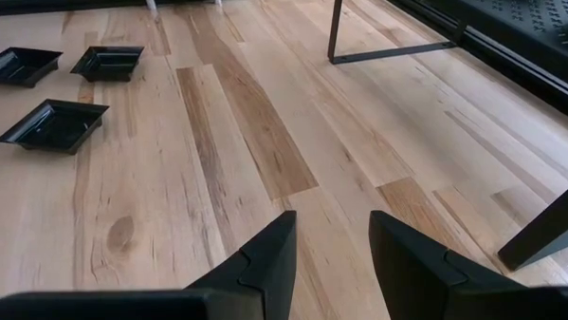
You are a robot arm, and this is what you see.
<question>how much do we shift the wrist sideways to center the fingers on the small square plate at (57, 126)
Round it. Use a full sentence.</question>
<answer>The arm's lateral step to align the jaws with the small square plate at (57, 126) is 25 centimeters to the left.</answer>
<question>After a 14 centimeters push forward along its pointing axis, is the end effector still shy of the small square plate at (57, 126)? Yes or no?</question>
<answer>Yes.</answer>
